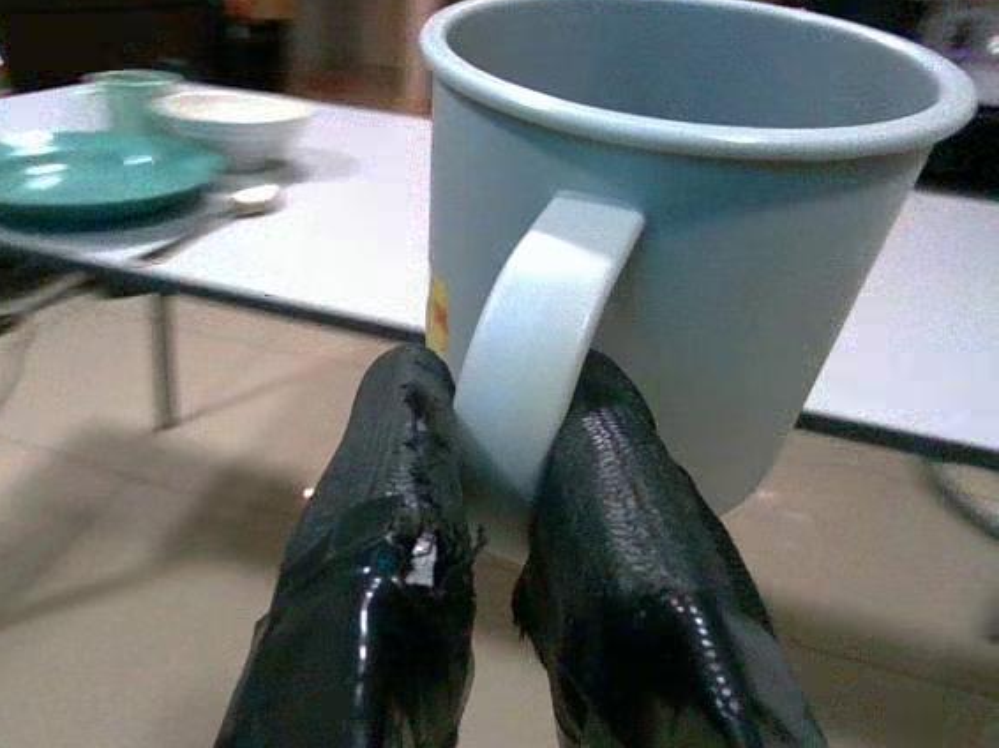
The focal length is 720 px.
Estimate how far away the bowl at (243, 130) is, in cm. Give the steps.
Real size ≈ 13.3 cm
Opposite edges: (159, 122), (296, 136)
Size in pixels = √((296 - 159)² + (136 - 122)²) = 138 px
Distance from the camera = focal length × real size / size in pixels = 720 × 13.3 / 138 = 69.4 cm
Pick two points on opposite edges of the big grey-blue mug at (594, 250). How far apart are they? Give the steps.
Real size ≈ 6.5 cm
Opposite edges: (429, 252), (879, 248)
Size in pixels = √((879 - 429)² + (252 - 248)²) = 450 px
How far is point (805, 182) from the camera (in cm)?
8.5
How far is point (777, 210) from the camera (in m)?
0.09
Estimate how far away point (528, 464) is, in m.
0.07
